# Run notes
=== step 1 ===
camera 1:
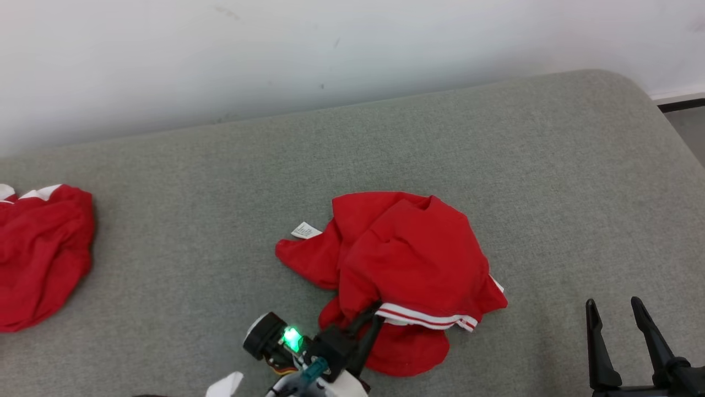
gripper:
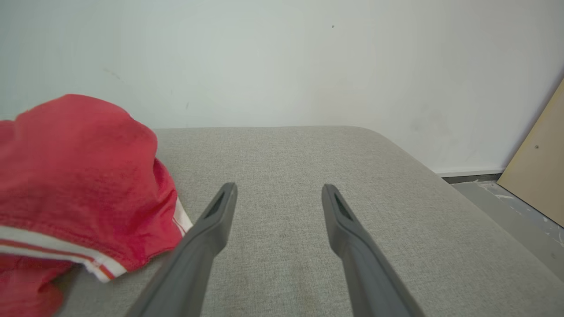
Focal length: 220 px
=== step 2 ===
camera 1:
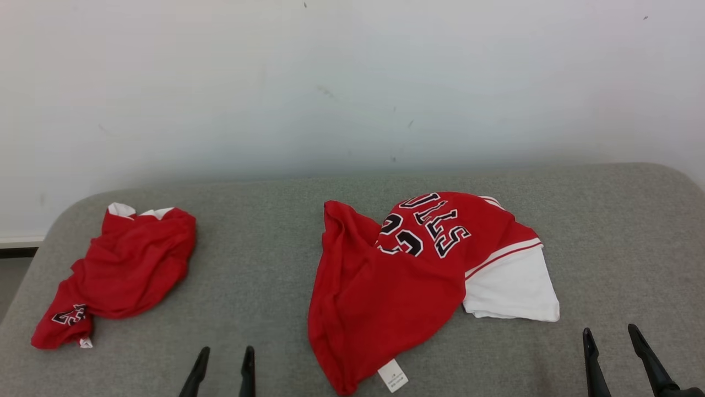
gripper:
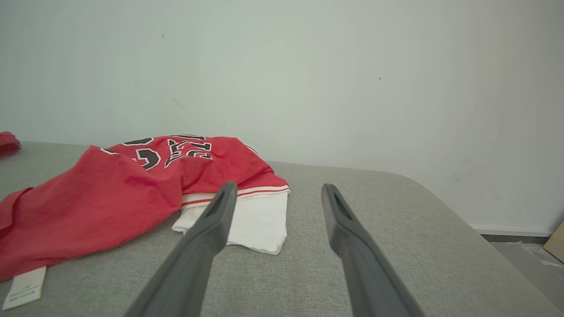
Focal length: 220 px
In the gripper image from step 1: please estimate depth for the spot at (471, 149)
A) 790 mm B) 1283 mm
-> A) 790 mm
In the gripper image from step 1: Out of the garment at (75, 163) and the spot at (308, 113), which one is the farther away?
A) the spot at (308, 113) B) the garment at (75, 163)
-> A) the spot at (308, 113)
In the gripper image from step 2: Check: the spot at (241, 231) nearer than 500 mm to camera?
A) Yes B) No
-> A) Yes
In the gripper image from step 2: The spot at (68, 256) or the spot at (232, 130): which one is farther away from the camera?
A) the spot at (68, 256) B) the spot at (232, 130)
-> B) the spot at (232, 130)
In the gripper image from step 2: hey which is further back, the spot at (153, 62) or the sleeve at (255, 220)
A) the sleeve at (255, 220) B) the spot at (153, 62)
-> B) the spot at (153, 62)
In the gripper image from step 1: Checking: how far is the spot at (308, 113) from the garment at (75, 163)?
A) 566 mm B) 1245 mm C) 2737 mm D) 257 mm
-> A) 566 mm
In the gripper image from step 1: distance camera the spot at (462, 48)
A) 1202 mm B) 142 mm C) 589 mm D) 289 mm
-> C) 589 mm
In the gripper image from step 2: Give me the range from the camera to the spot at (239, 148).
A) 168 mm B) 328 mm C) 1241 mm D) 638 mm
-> B) 328 mm
